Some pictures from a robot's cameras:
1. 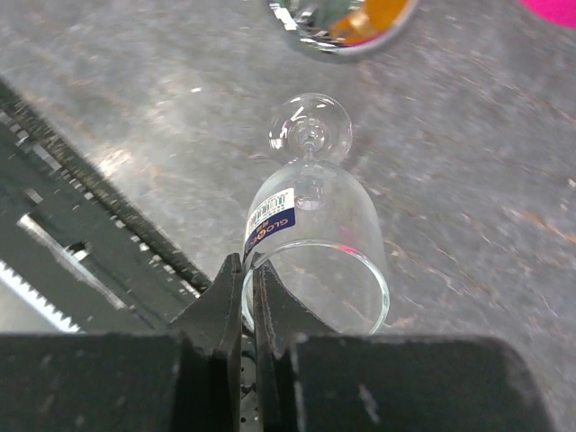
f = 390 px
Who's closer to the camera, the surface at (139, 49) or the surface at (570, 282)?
surface at (139, 49)
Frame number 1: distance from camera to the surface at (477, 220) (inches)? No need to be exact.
16
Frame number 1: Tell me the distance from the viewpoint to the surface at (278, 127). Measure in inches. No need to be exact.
15
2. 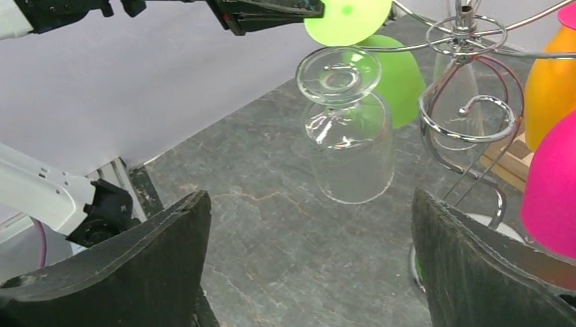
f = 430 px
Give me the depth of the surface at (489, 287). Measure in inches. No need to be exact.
3
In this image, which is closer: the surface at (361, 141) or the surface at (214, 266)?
surface at (361, 141)
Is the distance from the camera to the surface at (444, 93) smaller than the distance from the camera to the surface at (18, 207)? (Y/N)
Y
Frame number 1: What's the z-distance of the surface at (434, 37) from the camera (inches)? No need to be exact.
15
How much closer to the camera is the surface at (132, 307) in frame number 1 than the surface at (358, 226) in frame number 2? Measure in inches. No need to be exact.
9
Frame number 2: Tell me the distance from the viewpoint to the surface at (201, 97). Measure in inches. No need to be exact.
37
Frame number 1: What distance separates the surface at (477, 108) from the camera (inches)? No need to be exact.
15
